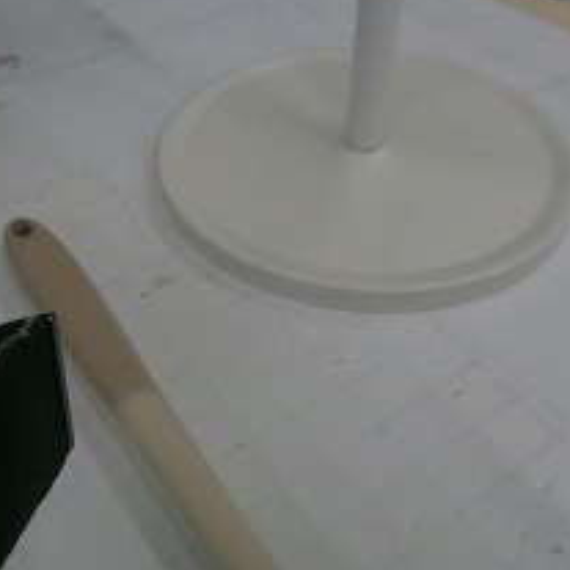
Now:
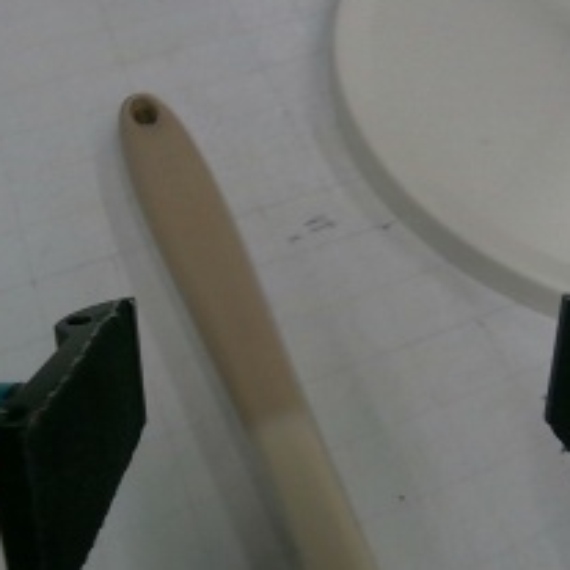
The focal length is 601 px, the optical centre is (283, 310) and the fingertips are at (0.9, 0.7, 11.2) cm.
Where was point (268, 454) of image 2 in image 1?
[131, 422]
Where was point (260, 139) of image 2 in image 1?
[113, 236]
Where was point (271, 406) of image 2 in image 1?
[129, 389]
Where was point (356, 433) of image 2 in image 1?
[203, 410]
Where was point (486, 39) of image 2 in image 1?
[265, 147]
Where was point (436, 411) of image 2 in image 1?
[260, 384]
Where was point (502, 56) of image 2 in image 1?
[278, 155]
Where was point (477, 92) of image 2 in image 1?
[263, 179]
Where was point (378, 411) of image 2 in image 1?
[218, 392]
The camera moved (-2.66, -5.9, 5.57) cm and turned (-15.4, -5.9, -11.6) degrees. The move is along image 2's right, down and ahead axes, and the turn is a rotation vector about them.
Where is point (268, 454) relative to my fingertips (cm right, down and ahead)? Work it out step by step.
In image 1: (131, 422)
Lens distortion: small
With the camera's turn undone = (131, 422) rotated by (15.4, 5.9, 11.6) degrees = (194, 234)
Disparity in y = 234 - 454 = -220 px
Pixels from centre = 234 - 310 = -76 px
Depth = (focal length · move down - pixels from centre · move ahead) / disparity = (601 · (-5.9) - (-76) · 5.57) / (-220) = (-3545.9 - (-423.32)) / (-220) = -3122.58 / (-220) = 14.2 cm
Right of the camera = (x - centre x) · depth / focal length = (268 - 283) · 14.2 / 601 = -0.4 cm
Down from the camera = (y - centre y) · depth / focal length = (454 - 310) · 14.2 / 601 = 3.4 cm
Offset = (right, down, depth) - fingertips = (-0.4, 3.4, 14.2) - (0.9, 0.7, 11.2) = (-1.3, 2.7, 3.0) cm
Would the fingertips close on that exact spot? no
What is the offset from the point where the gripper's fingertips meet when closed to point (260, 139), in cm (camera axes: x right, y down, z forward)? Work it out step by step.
In image 1: (113, 236)
Lens distortion: small
With the camera's turn undone = (113, 236) rotated by (15.4, 5.9, 11.6) degrees = (204, 37)
Disparity in y = 37 - 139 = -102 px
Pixels from centre = 37 - 310 = -273 px
Depth = (focal length · move down - pixels from centre · move ahead) / disparity = (601 · (-5.9) - (-273) · 5.57) / (-102) = (-3545.9 - (-1520.61)) / (-102) = -2025.29 / (-102) = 19.9 cm
Right of the camera = (x - centre x) · depth / focal length = (260 - 283) · 19.9 / 601 = -0.8 cm
Down from the camera = (y - centre y) · depth / focal length = (139 - 310) · 19.9 / 601 = -5.7 cm
Offset = (right, down, depth) - fingertips = (-0.8, -5.7, 19.9) - (0.9, 0.7, 11.2) = (-1.7, -6.4, 8.7) cm
Would the fingertips close on that exact spot? no
